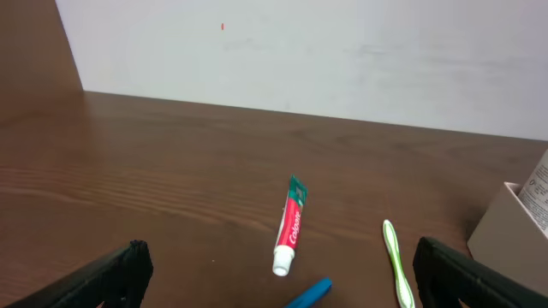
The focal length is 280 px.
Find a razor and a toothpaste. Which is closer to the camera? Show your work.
Razor: pixel (310, 293), depth ≈ 24.7 cm
Toothpaste: pixel (289, 227), depth ≈ 30.5 cm
Comparison: 24.7 < 30.5
Closer to the camera: razor
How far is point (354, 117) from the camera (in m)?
0.606
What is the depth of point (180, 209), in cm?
34.9
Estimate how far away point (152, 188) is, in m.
0.379
